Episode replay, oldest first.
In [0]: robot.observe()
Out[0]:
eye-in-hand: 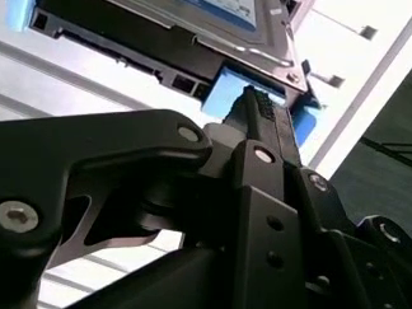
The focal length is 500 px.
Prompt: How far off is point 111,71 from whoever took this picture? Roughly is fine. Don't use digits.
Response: Three hundred fifty-two millimetres.

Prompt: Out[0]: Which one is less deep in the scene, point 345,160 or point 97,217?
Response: Point 97,217.

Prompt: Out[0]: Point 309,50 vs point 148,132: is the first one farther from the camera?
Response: Yes.

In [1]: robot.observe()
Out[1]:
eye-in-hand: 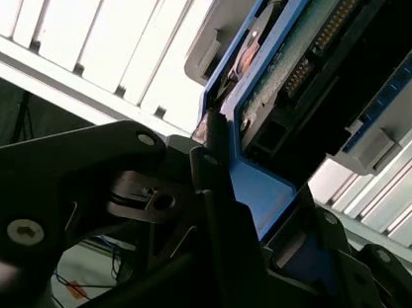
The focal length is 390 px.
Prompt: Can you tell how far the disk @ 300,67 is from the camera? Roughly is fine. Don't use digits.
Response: One hundred nineteen millimetres.

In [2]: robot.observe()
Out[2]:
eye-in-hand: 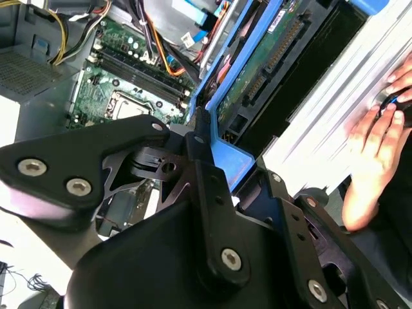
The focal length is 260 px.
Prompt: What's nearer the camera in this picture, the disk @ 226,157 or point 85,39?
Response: The disk @ 226,157.

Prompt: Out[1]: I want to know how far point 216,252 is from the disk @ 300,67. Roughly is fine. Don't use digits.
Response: Sixty-seven millimetres.

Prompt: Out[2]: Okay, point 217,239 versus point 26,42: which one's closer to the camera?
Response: Point 217,239.

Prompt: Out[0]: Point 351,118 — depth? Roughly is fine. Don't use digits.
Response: Three hundred sixty-three millimetres.

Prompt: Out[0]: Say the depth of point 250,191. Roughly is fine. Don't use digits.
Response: One hundred millimetres.

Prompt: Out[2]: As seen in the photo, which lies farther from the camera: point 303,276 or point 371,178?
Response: Point 371,178.

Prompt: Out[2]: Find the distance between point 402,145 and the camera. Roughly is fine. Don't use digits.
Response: Four hundred one millimetres.

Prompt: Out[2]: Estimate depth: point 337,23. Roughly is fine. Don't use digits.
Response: One hundred fourteen millimetres.

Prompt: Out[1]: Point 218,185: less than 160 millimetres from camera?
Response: Yes.

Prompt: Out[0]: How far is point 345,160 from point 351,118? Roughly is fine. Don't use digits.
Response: One thousand twenty-seven millimetres.

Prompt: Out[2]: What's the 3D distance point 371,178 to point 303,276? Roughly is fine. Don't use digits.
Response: Four hundred sixty-four millimetres.

